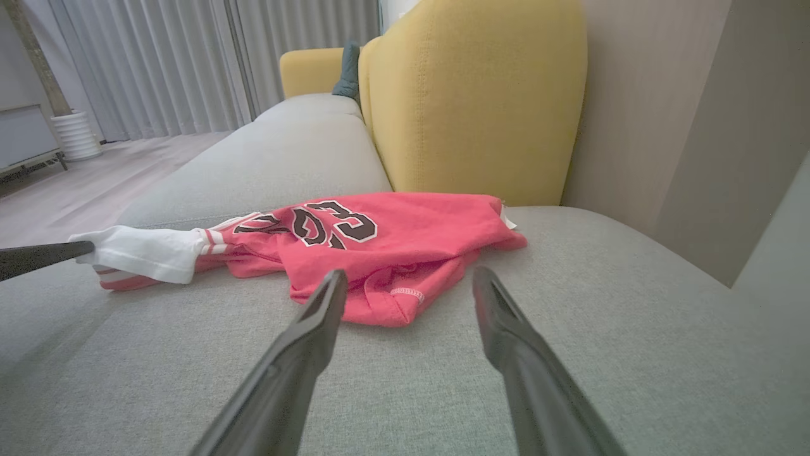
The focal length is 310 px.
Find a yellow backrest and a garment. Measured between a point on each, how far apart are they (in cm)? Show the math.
Yellow backrest: at (473, 68), depth ≈ 46.0 cm
Garment: at (403, 239), depth ≈ 29.9 cm
Difference across the image ≈ 28.1 cm
Depth difference = 46.0 - 29.9 = 16.1 cm
Total distance = √(difference across the image² + depth difference²) = √(28.1² + 16.1²) = 32.4 cm
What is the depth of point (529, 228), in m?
0.396
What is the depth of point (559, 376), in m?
0.067
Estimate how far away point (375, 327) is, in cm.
24.4
